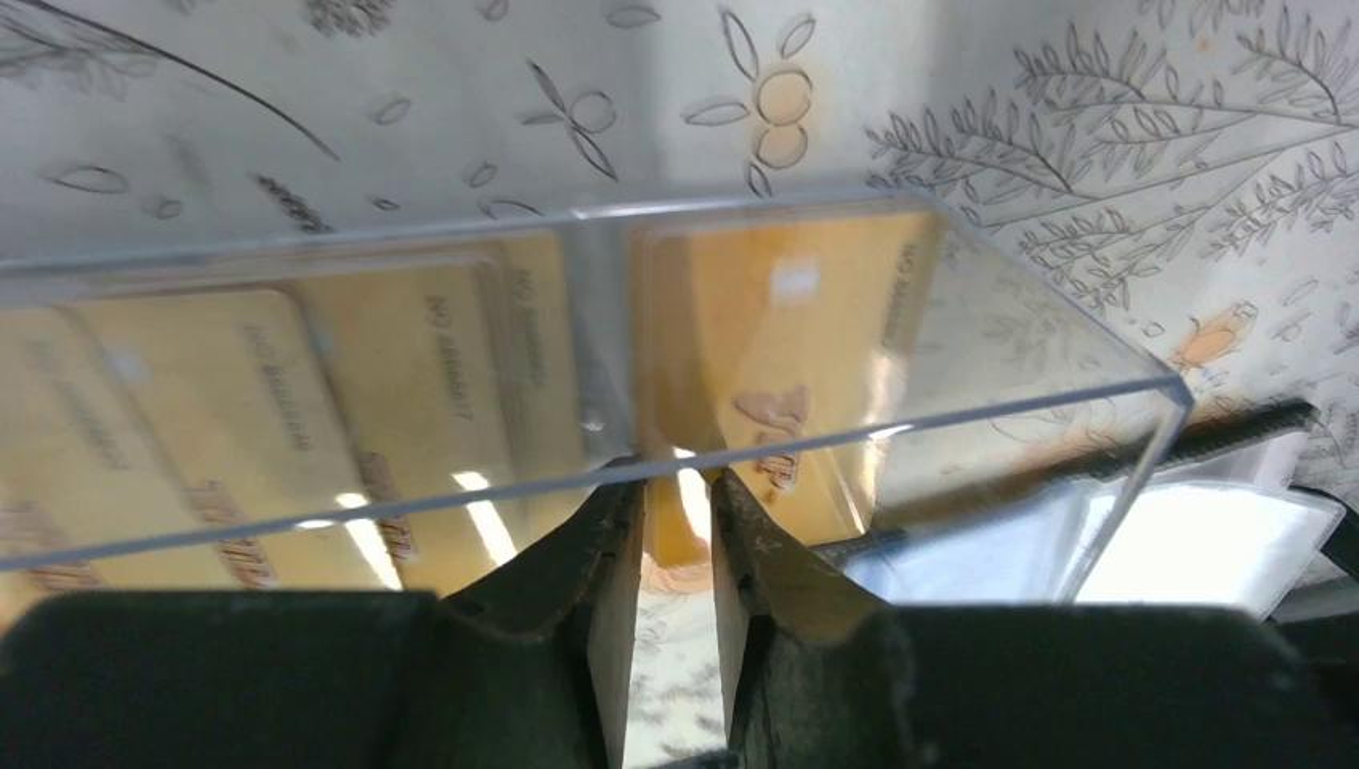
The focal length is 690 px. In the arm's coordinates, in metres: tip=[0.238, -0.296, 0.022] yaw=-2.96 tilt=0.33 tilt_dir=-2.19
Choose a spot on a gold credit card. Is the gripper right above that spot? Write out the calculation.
Gold credit card: pixel (210, 359)
Spot straight below the gripper: (671, 473)
Offset right in the image ≈ -0.074 m
Offset up in the image ≈ 0.044 m
Image right, in the arm's axes = (cos(yaw), sin(yaw)) = (cos(-2.96), sin(-2.96)) = (-0.984, -0.181)
Image up, in the arm's axes = (-sin(yaw), cos(yaw)) = (0.181, -0.984)
Move = offset right · image right + offset up · image up = -0.074 · (-0.984, -0.181) + 0.044 · (0.181, -0.984) = (0.081, -0.030) m
New position = tip + move = (0.238, -0.296) + (0.081, -0.030) = (0.319, -0.326) m
Length of the move = √(0.081² + (-0.030)²) = 0.086 m
Lined up (within 0.02 m)? 0.086 ≥ 0.02, so no
